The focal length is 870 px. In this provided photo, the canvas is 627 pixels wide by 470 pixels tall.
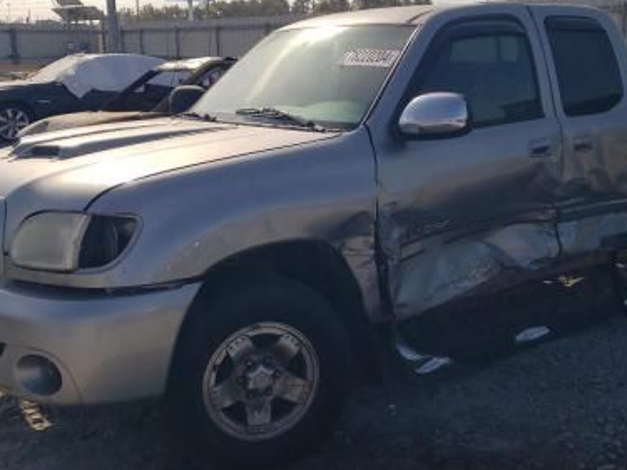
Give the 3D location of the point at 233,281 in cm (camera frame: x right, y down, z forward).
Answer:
(-34, 20, 371)

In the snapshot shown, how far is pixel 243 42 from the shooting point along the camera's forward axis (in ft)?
94.0

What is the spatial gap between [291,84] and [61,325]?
1.96 metres

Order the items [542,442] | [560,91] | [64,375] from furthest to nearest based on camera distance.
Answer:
[560,91] > [542,442] > [64,375]

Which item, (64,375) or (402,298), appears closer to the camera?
(64,375)

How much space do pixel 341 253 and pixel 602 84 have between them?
2.25 metres

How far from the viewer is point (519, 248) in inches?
180

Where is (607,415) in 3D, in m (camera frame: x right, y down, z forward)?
(1.49, 0.92, 4.33)

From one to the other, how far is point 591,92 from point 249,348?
106 inches

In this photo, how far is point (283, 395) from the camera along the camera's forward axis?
377 centimetres

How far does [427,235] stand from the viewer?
4.14 meters

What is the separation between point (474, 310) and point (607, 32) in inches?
79.6

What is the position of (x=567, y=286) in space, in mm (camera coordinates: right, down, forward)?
(1524, 311, 5115)

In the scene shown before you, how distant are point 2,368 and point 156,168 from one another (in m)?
1.00

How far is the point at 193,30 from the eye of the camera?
1232 inches

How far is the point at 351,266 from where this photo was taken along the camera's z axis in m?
3.94

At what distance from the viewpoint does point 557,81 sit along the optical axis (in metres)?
4.84

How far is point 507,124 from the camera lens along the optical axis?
4.52m

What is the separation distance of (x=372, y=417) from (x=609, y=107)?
7.65 feet

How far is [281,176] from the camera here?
146 inches

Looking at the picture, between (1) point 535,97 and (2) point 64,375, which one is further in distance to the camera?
(1) point 535,97

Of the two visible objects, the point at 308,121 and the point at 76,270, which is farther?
the point at 308,121

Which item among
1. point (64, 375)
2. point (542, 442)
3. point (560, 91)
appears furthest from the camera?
point (560, 91)
